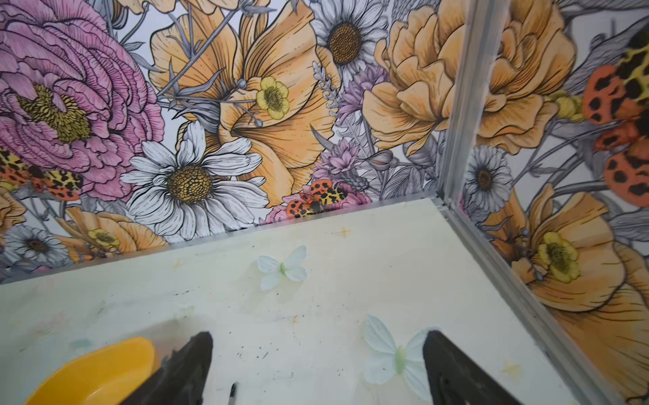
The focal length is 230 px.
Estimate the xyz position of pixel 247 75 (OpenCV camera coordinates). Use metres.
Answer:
(-0.120, -0.213, 0.382)

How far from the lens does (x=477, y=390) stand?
0.206 feet

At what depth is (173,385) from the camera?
2.70 inches

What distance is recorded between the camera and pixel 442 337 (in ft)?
0.278

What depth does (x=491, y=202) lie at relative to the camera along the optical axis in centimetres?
42.0

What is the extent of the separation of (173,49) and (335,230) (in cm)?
39.9

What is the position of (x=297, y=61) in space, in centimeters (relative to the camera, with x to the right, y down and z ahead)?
(-3.6, -23.1, 37.6)

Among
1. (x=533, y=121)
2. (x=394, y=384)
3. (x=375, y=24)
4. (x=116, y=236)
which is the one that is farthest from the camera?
(x=116, y=236)

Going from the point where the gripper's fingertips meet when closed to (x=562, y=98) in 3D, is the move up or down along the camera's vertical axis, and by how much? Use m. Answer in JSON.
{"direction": "up", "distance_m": 0.177}

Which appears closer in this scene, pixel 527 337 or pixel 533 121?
pixel 527 337

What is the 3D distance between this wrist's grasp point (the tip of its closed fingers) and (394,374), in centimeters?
25.7

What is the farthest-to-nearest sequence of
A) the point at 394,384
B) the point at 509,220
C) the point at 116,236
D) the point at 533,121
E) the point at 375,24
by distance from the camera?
the point at 116,236, the point at 509,220, the point at 375,24, the point at 533,121, the point at 394,384

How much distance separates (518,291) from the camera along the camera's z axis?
0.328m

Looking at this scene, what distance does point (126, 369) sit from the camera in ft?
1.104

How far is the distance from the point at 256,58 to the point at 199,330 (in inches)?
16.81

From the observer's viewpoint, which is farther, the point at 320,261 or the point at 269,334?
the point at 320,261

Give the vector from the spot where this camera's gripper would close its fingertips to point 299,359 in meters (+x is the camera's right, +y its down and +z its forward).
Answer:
(-0.026, 0.144, 0.223)

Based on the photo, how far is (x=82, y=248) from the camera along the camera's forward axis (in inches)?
22.70

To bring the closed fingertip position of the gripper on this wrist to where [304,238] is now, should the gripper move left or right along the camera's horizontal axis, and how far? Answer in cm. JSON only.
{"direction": "left", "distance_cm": 3.0}

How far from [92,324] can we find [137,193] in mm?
246

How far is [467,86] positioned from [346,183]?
0.898ft

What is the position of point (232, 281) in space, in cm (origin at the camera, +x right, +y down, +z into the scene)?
(-16.5, 12.6, 43.2)

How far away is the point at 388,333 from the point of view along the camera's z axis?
0.319m

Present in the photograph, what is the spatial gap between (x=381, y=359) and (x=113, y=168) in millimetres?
586

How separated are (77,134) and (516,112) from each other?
2.429 feet

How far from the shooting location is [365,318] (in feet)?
1.114

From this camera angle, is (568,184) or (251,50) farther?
(251,50)
